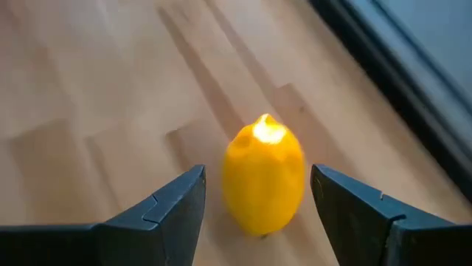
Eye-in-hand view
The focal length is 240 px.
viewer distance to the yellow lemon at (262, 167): 13.2 centimetres
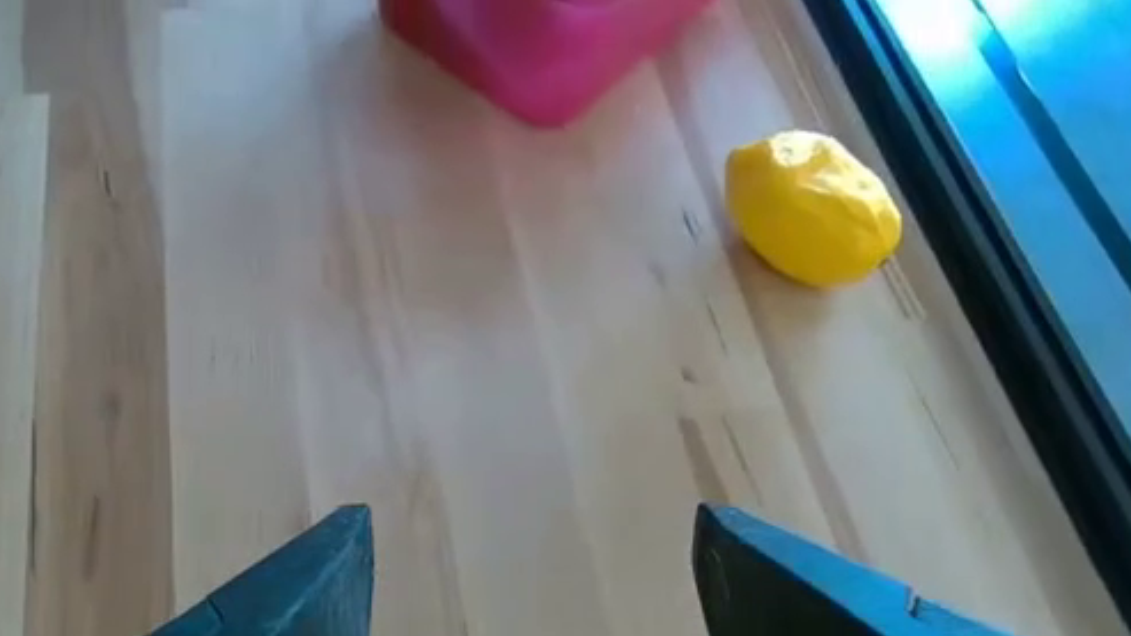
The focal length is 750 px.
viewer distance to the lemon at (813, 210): 27.2 centimetres
